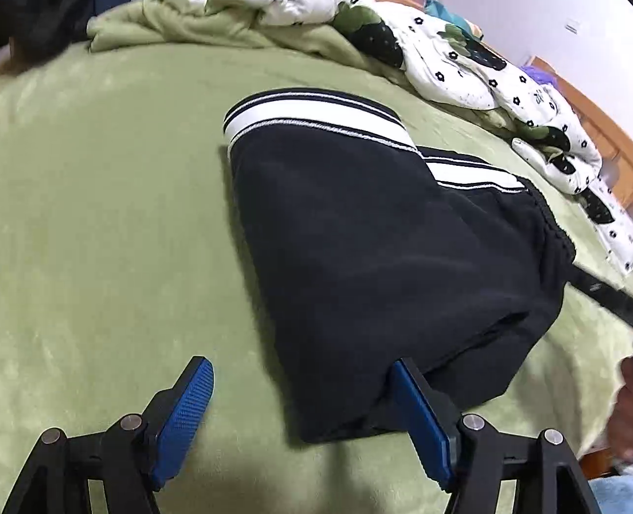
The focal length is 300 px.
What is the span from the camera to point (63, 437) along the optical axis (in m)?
0.053

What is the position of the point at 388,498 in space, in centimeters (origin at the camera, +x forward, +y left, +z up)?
(13.0, -4.4, -13.8)

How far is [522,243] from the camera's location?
1.020ft

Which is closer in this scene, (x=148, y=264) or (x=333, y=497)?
(x=333, y=497)

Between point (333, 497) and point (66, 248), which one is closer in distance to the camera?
point (333, 497)

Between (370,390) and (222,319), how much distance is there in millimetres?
99

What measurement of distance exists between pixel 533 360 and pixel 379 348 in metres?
0.226

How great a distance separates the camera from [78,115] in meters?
0.272

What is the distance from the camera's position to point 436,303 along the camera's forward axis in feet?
0.490

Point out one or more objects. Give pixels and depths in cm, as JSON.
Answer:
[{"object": "green bed cover", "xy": [62, 236], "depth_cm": 17.1}, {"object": "white flowered quilt", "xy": [454, 56], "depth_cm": 60.9}]

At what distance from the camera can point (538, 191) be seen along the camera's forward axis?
37.2 cm

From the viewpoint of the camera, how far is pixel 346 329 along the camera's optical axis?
5.24 inches

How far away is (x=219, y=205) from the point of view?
0.231 meters

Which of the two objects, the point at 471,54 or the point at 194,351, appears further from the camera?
the point at 471,54

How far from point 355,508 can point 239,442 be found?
0.249ft

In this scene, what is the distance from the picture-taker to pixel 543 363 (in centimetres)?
23.5

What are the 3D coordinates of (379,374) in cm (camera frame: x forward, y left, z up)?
(12.2, -2.8, -5.1)

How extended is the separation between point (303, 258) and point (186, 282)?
8.3 centimetres
